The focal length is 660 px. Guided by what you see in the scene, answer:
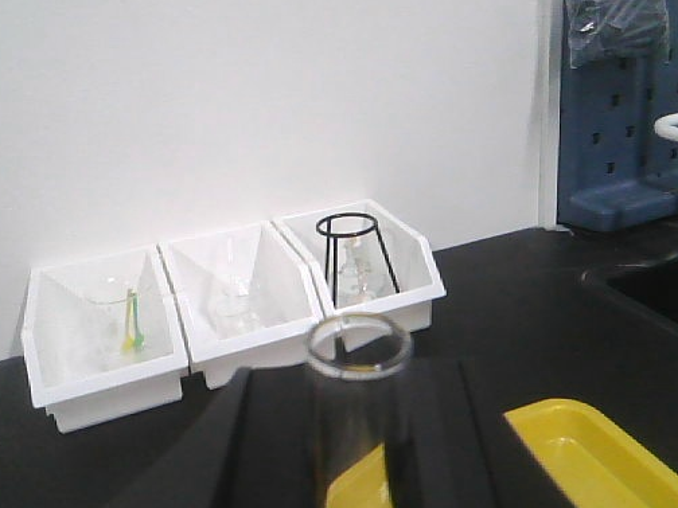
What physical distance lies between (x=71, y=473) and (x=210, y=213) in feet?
1.25

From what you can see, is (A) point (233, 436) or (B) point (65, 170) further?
(B) point (65, 170)

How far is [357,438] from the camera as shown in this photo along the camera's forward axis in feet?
0.33

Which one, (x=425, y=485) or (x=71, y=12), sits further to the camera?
(x=71, y=12)

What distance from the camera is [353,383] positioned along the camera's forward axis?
0.325ft

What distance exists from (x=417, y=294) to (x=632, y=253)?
0.40 m

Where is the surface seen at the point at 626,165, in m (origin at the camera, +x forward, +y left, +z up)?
(1.126, -0.490, 0.150)

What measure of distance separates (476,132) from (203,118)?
1.388 ft

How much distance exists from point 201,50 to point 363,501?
819 millimetres

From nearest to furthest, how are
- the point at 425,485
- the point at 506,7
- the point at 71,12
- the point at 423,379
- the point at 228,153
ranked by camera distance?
the point at 425,485 → the point at 423,379 → the point at 71,12 → the point at 228,153 → the point at 506,7

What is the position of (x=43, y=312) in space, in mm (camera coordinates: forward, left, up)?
(787, 343, -68)

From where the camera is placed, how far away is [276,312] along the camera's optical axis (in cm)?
87.5

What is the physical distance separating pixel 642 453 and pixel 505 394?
0.542 feet

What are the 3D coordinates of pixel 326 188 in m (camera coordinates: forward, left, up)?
(0.972, 0.018, 0.096)

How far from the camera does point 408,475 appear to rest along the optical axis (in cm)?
8.8

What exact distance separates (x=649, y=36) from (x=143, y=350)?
0.84 metres

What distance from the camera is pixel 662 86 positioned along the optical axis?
43.17 inches

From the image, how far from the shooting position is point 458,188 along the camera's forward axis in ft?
3.46

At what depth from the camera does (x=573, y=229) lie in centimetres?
109.8

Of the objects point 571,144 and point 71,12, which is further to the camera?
point 571,144

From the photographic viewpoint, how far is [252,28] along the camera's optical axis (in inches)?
33.71

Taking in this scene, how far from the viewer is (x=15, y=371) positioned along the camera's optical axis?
33.71 inches

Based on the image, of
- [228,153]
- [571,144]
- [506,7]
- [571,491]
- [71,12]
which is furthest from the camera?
[571,144]
